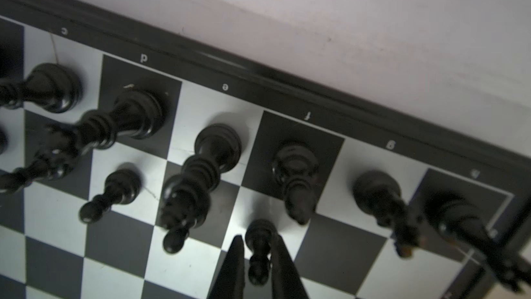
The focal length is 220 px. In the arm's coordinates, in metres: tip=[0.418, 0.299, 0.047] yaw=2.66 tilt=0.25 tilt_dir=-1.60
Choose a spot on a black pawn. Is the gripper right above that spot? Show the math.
Black pawn: at (258, 262)
Where the gripper would land: (252, 247)
Gap right in the picture ≈ 0.003 m
Gap up in the picture ≈ -0.001 m
Picture right, in the arm's axes = (cos(yaw), sin(yaw)) = (cos(2.66), sin(2.66)) = (-0.886, 0.463)
Picture up, in the arm's axes = (-sin(yaw), cos(yaw)) = (-0.463, -0.886)
Move = gap right × picture right + gap up × picture up = 0.003 × (-0.886, 0.463) + (-0.001) × (-0.463, -0.886) = (-0.002, 0.002) m
Target = tip + move = (0.418, 0.299) + (-0.002, 0.002) = (0.416, 0.301) m
Distance to move = √((-0.002)² + 0.002²) = 0.003 m
Lined up (within 0.02 m)? 0.003 < 0.02, so yes
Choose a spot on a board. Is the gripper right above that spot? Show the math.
Board: at (288, 85)
Where the gripper would land: (252, 247)
Gap right in the picture ≈ 0.014 m
Gap up in the picture ≈ 0.065 m
Picture right, in the arm's axes = (cos(yaw), sin(yaw)) = (cos(2.66), sin(2.66)) = (-0.886, 0.463)
Picture up, in the arm's axes = (-sin(yaw), cos(yaw)) = (-0.463, -0.886)
Move = gap right × picture right + gap up × picture up = 0.014 × (-0.886, 0.463) + 0.065 × (-0.463, -0.886) = (-0.042, -0.051) m
Target = tip + move = (0.418, 0.299) + (-0.042, -0.051) = (0.376, 0.248) m
Distance to move = √((-0.042)² + (-0.051)²) = 0.066 m
Lined up (within 0.02 m)? 0.066 ≥ 0.02, so no
